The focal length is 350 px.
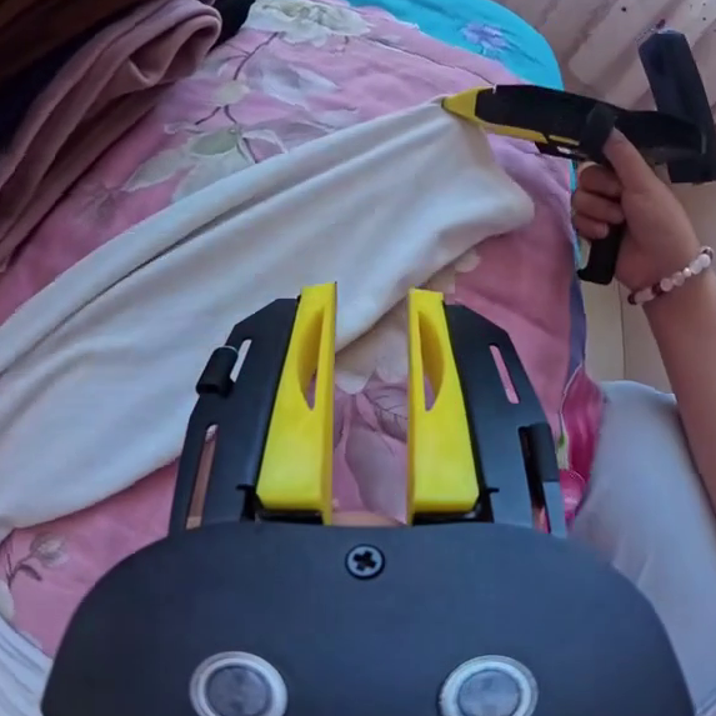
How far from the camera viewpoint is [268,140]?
23.4cm

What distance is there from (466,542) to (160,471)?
0.18m

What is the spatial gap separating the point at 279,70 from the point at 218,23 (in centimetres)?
8.7

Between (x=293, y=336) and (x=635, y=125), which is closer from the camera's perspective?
(x=293, y=336)

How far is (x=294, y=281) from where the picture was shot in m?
0.21

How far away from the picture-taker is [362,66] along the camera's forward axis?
0.28m

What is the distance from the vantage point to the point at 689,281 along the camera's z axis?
17.9 centimetres

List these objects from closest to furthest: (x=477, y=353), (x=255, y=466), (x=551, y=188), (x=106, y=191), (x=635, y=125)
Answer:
(x=255, y=466) < (x=477, y=353) < (x=635, y=125) < (x=106, y=191) < (x=551, y=188)

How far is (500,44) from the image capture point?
0.34 metres

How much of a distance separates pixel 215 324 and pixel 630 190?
0.938 feet

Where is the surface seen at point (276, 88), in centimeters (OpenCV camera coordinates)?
(-7.8, -23.5, 24.8)

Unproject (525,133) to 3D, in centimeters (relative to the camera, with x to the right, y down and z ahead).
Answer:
(11.9, -15.5, 19.7)

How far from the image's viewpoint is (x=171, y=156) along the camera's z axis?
215mm

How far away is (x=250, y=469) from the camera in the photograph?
0.236 feet

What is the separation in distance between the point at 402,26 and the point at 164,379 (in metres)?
0.47

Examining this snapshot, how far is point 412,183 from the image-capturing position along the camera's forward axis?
0.24 metres

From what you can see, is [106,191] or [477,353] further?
[106,191]

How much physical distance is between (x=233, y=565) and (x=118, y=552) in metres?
0.17

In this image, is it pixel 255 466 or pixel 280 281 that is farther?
pixel 280 281

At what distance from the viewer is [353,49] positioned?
28.1 centimetres

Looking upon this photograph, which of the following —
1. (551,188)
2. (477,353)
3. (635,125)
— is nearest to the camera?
(477,353)

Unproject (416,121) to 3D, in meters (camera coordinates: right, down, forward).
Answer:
(0.046, -0.185, 0.235)

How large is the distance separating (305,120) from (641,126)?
0.26 metres
